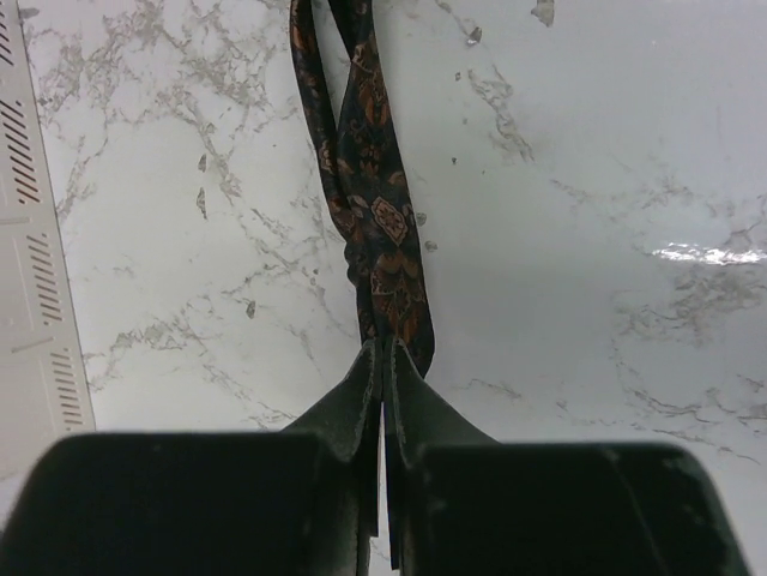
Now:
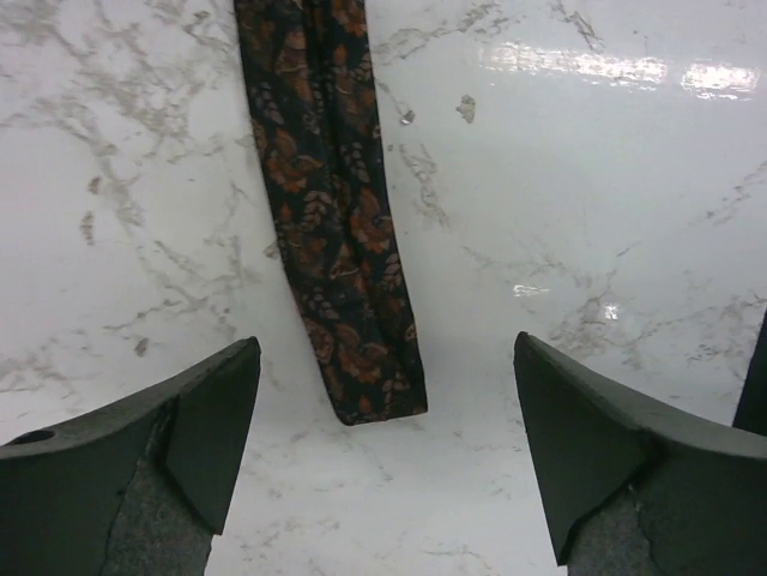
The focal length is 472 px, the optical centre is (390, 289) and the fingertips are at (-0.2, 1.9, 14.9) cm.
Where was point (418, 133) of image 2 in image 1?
[488, 53]
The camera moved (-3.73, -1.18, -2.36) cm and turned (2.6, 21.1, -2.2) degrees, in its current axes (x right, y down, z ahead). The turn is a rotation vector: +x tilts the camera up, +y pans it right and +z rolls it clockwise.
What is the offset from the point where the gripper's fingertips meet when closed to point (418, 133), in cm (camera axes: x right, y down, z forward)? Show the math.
Match in image 1: (488, 53)
Lens distortion: small
Without the rotation = (488, 53) rotated by (-2.6, -21.1, 2.2) degrees = (320, 82)
Parallax in x = 320 − 418 = -98 px
Pixels from centre = 320 − 390 = -70 px
Depth = (focal length × move right − pixels from centre × move ahead) / parallax = (472 × (-3.73) − (-70) × (-2.36)) / (-98) = (-1760.56 − 165.2) / (-98) = -1925.76 / (-98) = 19.7 cm
Right of the camera = (x − centre x) × depth / focal length = (418 − 390) × 19.7 / 472 = 1.2 cm
Down from the camera = (y − centre y) × depth / focal length = (133 − 289) × 19.7 / 472 = -6.5 cm
From the fingertips = (right, down, depth) − fingertips = (1.2, -6.5, 19.7) − (-0.2, 1.9, 14.9) = (1.4, -8.4, 4.8) cm
Would closing now pinch that exact spot? no
